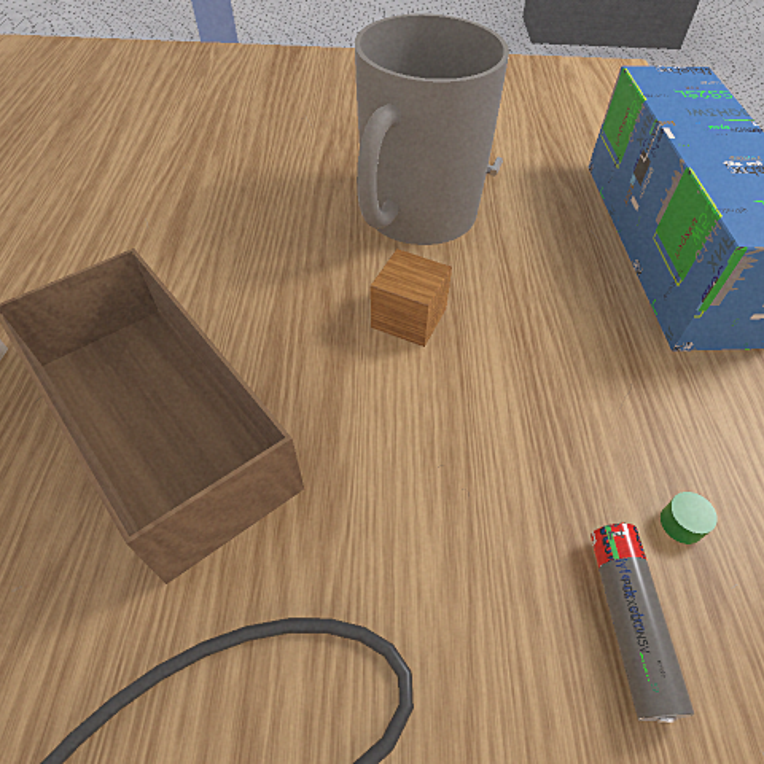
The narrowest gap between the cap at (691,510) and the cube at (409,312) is 13.5 centimetres.
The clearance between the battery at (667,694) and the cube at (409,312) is 12.2 centimetres.
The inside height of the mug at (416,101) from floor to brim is 9.6 centimetres.
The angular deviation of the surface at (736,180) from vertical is 90°.
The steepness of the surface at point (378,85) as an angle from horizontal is 90°.
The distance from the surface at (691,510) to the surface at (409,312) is 15.2 centimetres.
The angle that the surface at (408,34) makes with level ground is 90°.
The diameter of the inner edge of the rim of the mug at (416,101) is 7.4 centimetres.
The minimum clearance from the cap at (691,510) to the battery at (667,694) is 1.7 centimetres.
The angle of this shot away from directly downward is 37°.
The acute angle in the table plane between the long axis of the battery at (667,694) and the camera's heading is 2°.
